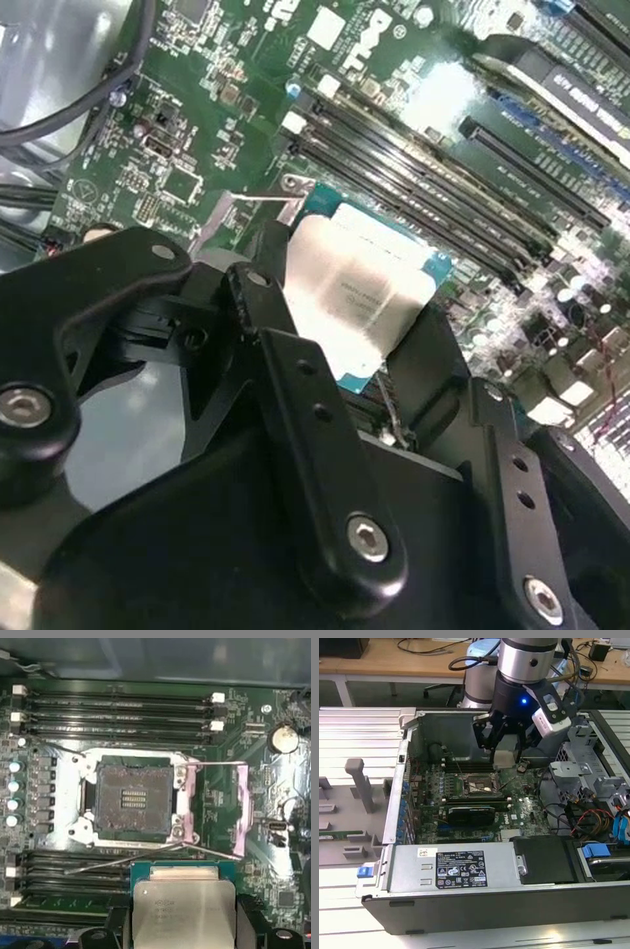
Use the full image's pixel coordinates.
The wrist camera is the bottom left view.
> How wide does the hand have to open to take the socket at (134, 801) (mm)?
My estimate is 91 millimeters.
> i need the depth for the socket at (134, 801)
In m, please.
I'd estimate 0.276 meters.
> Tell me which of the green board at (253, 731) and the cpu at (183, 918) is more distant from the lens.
The green board is further away.
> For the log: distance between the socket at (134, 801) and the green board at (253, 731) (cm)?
Best guess: 10.9 centimeters.
